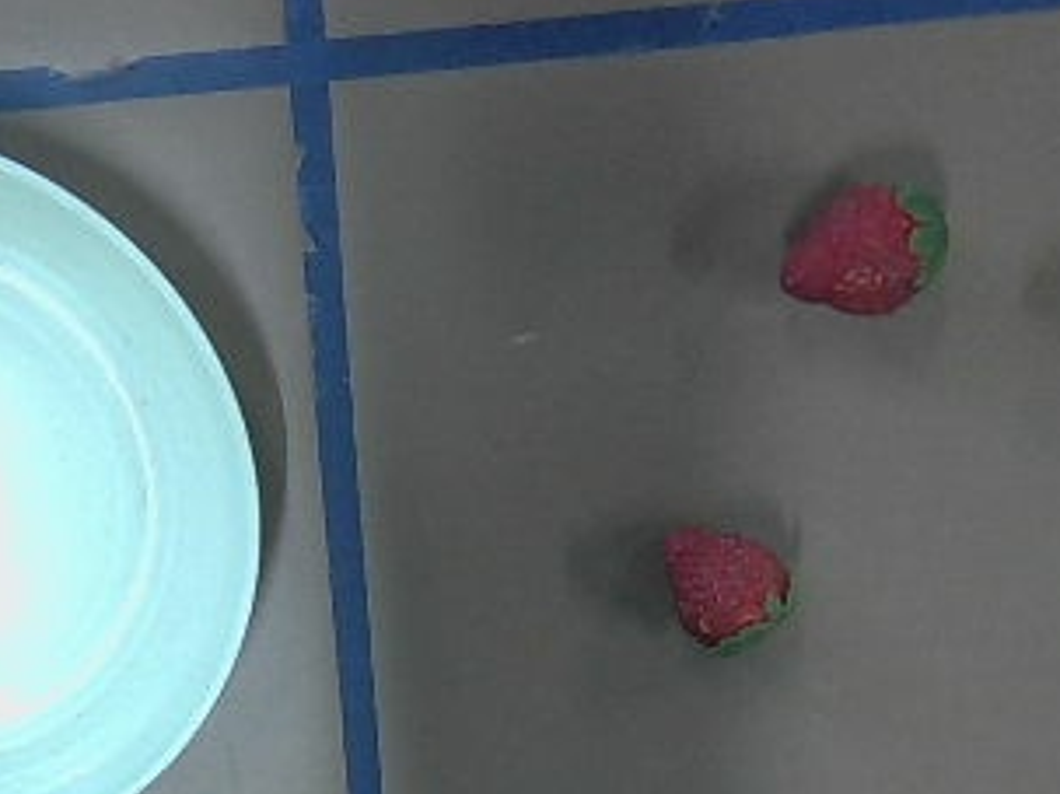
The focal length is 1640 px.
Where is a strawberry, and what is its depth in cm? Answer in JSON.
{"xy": [869, 253], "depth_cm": 38.8}
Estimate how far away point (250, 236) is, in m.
0.417
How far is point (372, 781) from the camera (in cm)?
46.7
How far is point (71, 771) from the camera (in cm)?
44.9
